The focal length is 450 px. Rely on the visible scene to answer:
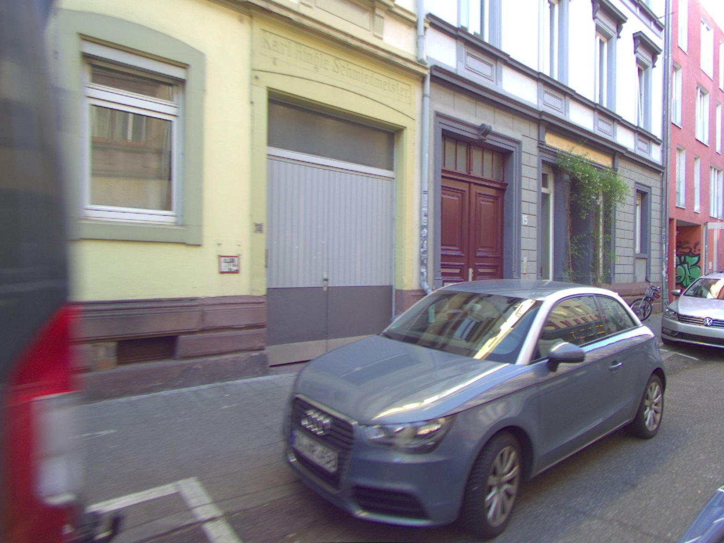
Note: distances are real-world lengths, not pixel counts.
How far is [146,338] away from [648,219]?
14.7 metres

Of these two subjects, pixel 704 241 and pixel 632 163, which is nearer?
pixel 632 163

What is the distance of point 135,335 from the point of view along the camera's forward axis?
4702 mm

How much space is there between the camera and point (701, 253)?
57.2 feet

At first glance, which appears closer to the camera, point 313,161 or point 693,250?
point 313,161

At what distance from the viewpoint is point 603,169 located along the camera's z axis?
1098cm

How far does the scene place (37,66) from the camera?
4.07 feet

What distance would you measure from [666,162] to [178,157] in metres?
15.1

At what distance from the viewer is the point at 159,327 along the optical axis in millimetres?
4808

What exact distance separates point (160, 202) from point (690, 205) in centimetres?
1810

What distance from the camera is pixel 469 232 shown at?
8.58 metres

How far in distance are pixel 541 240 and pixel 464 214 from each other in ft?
11.3

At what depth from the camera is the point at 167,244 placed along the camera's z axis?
4.99m

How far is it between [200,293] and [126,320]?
0.85 metres

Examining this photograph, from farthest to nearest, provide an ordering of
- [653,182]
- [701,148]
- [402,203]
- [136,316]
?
[701,148], [653,182], [402,203], [136,316]

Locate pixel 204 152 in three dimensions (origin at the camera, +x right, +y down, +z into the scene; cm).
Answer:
(-182, -133, 523)

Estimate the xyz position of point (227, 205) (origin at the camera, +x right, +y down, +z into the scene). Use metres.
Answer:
(-1.61, -0.76, 5.42)

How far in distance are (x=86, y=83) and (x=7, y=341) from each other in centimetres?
403

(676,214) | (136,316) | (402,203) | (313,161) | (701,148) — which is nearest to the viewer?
(136,316)

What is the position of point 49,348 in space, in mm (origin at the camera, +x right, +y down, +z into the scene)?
(-2883, 683, 4217)

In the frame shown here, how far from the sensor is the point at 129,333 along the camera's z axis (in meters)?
4.65

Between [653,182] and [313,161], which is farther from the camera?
[653,182]

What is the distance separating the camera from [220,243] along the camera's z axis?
5382 millimetres
